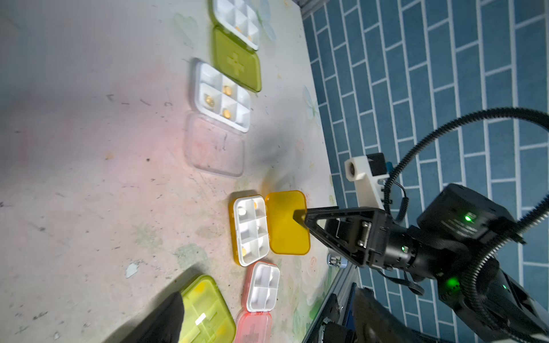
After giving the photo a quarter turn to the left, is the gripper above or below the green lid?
above
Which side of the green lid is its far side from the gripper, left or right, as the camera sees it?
left
